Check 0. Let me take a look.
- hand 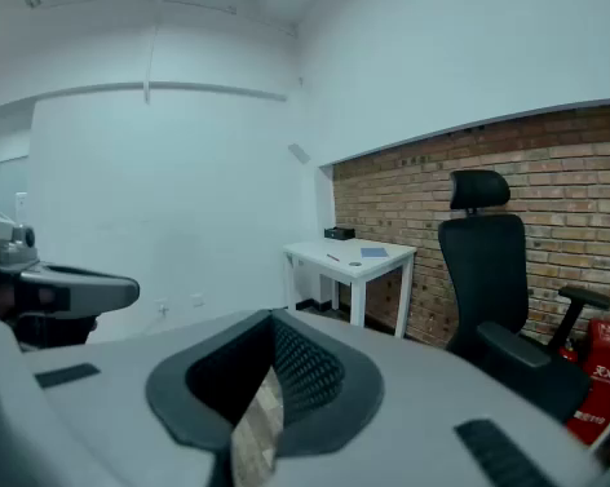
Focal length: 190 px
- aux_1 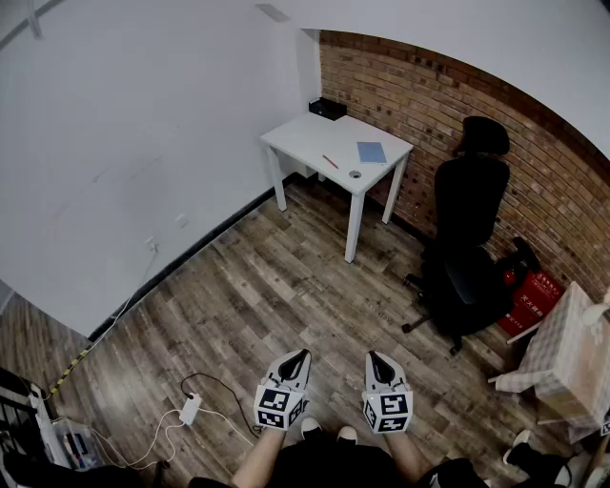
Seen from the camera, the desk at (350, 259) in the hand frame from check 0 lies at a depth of 45.2 in.
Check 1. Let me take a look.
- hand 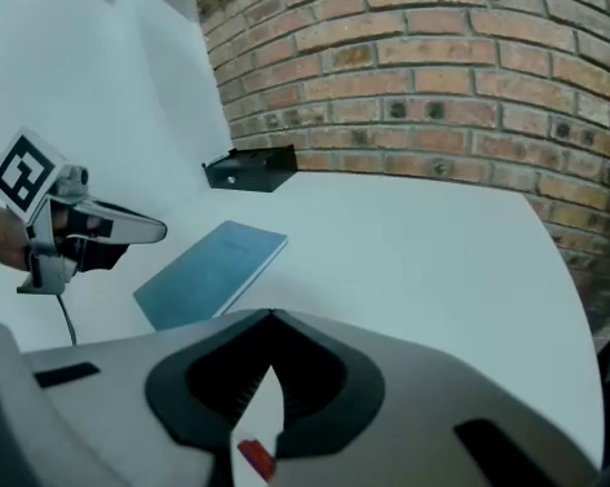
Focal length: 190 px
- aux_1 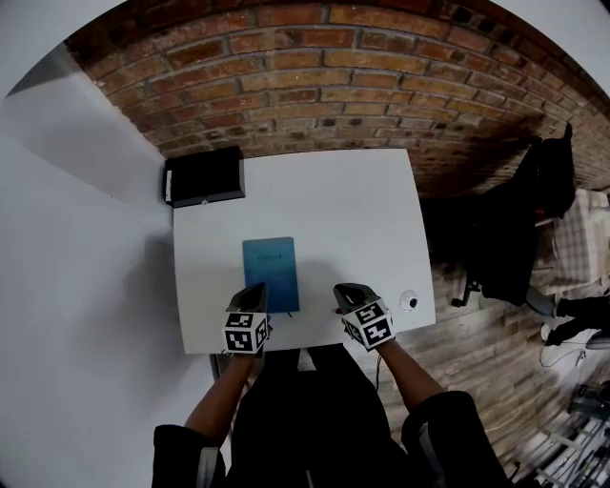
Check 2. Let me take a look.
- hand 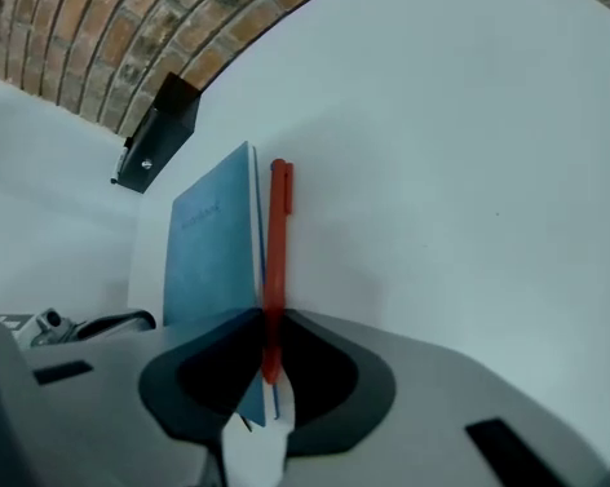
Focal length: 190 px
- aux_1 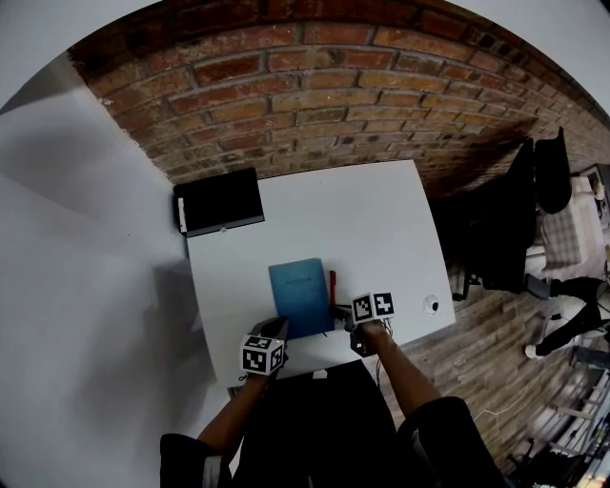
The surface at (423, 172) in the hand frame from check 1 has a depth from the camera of 15.7 in.
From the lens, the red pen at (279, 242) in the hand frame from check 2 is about 4.9 in away.
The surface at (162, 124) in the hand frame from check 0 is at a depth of 42.3 in.
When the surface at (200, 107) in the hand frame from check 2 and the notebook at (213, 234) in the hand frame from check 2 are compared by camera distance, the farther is the surface at (200, 107) in the hand frame from check 2.
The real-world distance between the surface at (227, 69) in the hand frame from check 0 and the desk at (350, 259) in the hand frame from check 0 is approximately 72.1 in.
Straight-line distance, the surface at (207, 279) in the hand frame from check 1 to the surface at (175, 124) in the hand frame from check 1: 18.3 in.
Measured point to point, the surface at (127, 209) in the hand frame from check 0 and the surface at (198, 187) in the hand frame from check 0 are 22.2 in apart.
